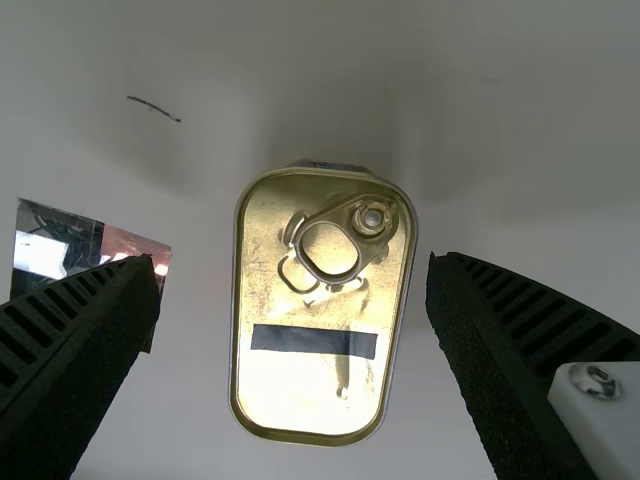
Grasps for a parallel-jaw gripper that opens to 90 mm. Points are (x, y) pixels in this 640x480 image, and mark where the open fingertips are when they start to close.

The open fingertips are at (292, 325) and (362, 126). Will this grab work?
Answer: No

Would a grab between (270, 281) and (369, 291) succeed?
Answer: No

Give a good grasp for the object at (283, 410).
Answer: [[221, 278], [419, 294]]

